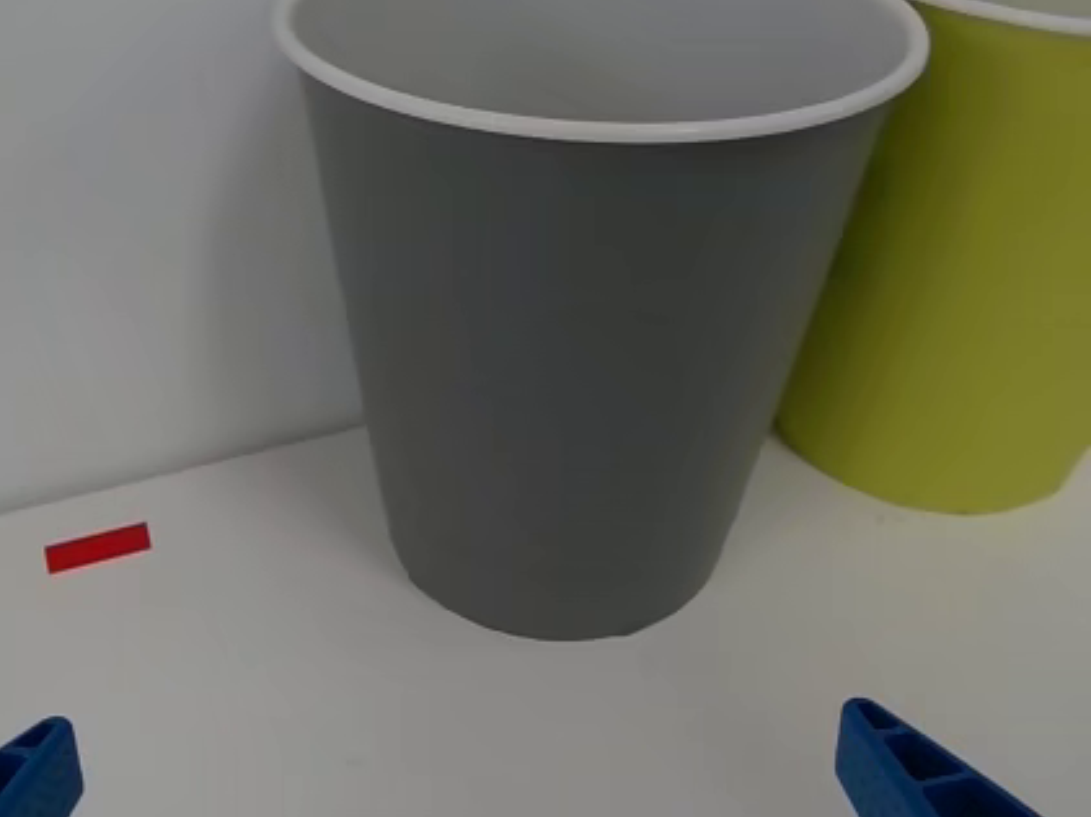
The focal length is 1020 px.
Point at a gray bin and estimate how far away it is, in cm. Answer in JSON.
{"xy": [580, 252], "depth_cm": 28.3}
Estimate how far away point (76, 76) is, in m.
0.38
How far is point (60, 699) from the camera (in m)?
0.39
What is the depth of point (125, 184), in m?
0.41
